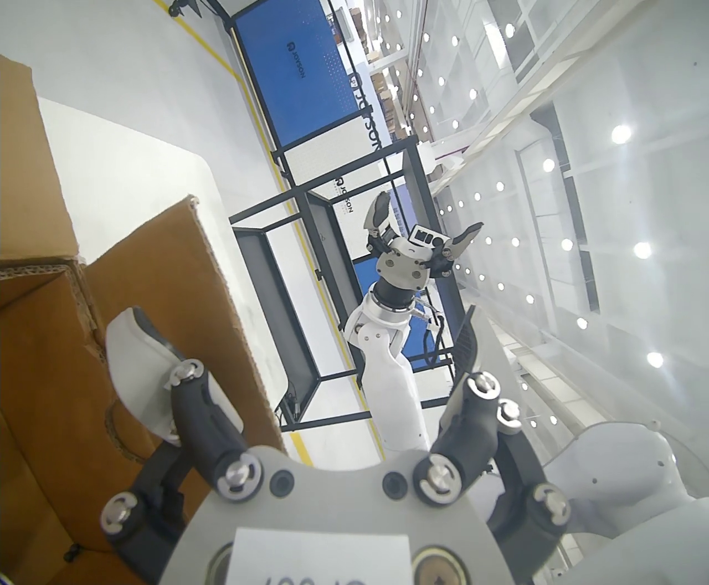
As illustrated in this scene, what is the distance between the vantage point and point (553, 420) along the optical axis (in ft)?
12.33

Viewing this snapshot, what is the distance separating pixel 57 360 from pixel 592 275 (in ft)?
15.19

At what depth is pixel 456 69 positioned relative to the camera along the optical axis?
3.76 m

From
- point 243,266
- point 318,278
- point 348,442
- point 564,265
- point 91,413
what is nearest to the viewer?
point 91,413

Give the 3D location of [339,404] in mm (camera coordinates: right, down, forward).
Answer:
(4, 1011, 2479)

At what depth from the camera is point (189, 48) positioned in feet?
6.06

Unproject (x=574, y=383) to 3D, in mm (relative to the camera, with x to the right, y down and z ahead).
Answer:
(3547, 1305, 3795)

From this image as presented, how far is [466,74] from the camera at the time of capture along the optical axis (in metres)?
3.59

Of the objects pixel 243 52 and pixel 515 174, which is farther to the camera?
pixel 515 174

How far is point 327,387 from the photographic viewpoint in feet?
7.85

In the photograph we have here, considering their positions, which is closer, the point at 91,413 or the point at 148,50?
the point at 91,413

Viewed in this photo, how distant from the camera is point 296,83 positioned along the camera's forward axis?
8.834ft

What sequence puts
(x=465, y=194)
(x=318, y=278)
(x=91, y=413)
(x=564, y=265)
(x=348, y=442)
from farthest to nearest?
(x=465, y=194) > (x=564, y=265) > (x=318, y=278) > (x=348, y=442) > (x=91, y=413)

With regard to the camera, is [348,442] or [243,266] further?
[348,442]

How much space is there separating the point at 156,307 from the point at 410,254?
288 millimetres

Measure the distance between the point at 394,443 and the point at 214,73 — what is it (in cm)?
295.4

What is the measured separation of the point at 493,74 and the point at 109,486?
4705 millimetres

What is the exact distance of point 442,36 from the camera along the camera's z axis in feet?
11.72

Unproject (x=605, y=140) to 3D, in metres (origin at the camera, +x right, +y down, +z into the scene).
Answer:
(2.705, -1.583, 2.445)

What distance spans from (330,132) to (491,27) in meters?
2.48

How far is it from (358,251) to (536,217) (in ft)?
9.08

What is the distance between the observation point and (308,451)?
179.0 cm

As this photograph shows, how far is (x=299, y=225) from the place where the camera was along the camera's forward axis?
3.02 m
